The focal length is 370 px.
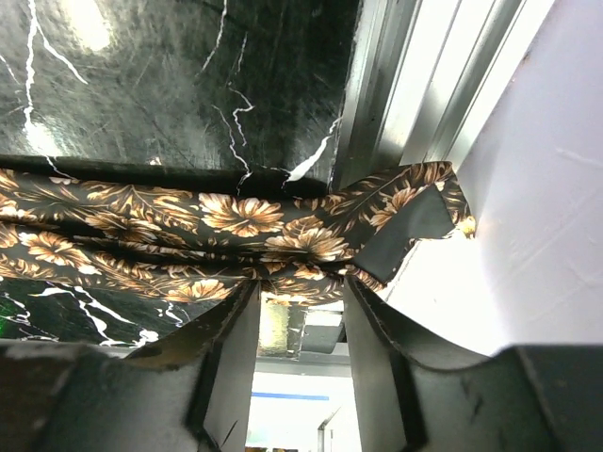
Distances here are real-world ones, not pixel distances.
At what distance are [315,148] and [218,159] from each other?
2.7cm

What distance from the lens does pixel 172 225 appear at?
4.47 inches

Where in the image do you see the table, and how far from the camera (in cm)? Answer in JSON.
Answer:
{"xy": [171, 85], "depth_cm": 8.3}

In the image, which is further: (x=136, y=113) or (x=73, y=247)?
(x=73, y=247)

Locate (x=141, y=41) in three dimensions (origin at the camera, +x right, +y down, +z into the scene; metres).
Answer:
(-0.034, -0.039, 0.075)

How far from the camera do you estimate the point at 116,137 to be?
0.096 metres

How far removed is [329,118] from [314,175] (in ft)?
0.066

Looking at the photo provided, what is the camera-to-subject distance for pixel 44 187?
0.107 metres

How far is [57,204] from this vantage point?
111mm

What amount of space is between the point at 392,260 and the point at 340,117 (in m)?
0.068

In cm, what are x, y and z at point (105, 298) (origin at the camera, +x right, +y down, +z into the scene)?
(-9.8, 3.4, 18.1)

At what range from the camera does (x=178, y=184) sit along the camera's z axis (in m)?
0.110

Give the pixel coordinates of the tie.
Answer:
(188, 236)

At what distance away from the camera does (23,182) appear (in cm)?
10.6

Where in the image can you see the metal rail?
(424, 75)

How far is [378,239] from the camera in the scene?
12.8 cm

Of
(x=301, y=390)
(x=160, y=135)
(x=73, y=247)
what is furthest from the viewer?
(x=301, y=390)

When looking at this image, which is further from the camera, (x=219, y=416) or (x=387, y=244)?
(x=387, y=244)

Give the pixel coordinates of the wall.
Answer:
(545, 189)

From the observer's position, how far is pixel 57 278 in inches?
5.30

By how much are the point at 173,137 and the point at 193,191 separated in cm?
1.9
